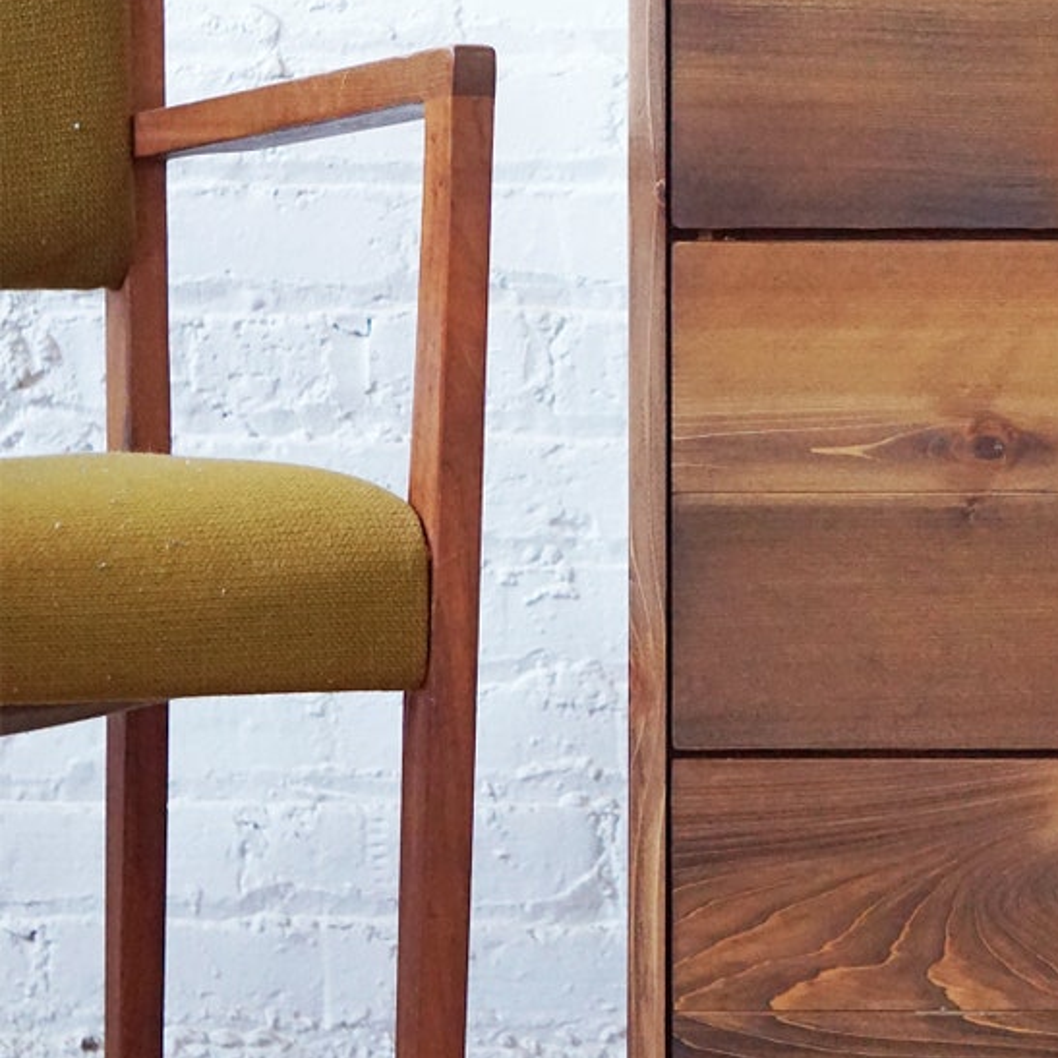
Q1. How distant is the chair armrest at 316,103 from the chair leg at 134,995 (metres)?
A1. 0.471m

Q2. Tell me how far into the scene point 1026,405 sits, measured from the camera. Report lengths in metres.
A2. 1.510m

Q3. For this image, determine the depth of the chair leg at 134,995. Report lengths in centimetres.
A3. 169.9cm

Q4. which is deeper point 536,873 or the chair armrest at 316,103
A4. point 536,873

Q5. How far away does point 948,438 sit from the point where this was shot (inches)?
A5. 59.4in

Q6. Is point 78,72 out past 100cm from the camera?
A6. yep

